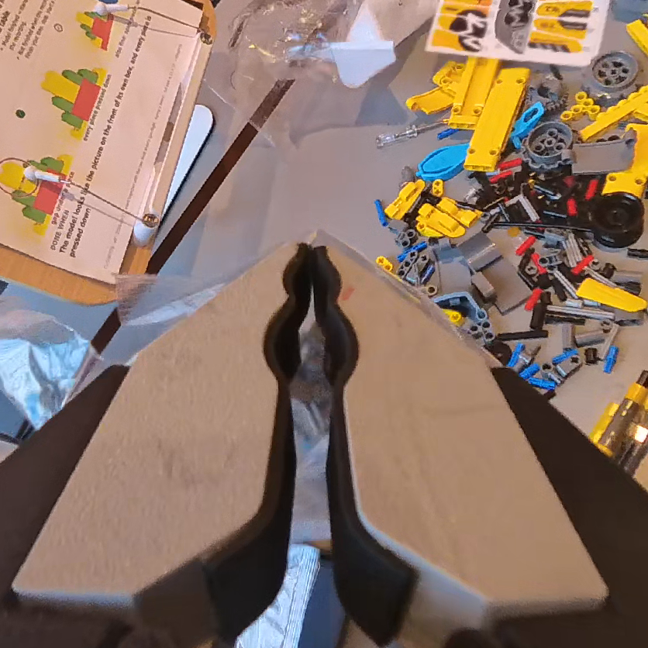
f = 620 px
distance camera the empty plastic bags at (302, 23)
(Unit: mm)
486mm

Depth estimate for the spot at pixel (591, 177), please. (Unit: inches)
16.7in

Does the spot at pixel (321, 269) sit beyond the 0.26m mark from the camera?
no

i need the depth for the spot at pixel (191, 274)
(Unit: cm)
54.6cm

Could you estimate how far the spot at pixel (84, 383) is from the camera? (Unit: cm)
42.6cm

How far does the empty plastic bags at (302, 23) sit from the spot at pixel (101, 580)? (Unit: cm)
49.7cm

